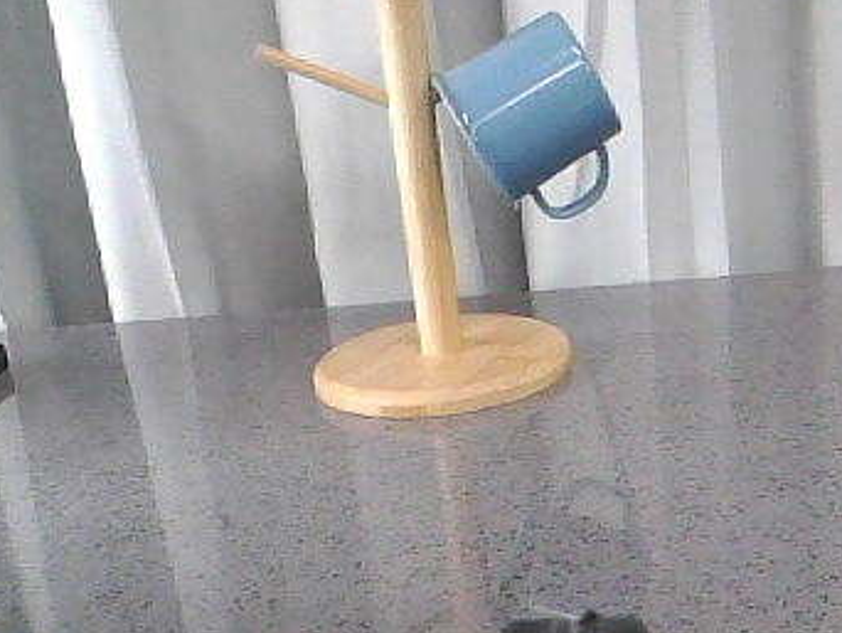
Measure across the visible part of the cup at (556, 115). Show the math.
Physical size ≈ 6.9 cm
Edges: (482, 159), (605, 87)
Apparent size = sqrt((605 - 482)^2 + (159 - 87)^2) = 143 px
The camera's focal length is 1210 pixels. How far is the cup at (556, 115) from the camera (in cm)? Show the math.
Depth = focal length * physical size / apparent size = 1210 * 6.9 / 143 = 58.4 cm
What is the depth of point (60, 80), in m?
0.75
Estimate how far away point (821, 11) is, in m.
0.73
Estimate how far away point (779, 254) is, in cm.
78.6
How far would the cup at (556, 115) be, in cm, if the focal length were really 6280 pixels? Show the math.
Depth = focal length * physical size / apparent size = 6280 * 6.9 / 143 = 303.0 cm
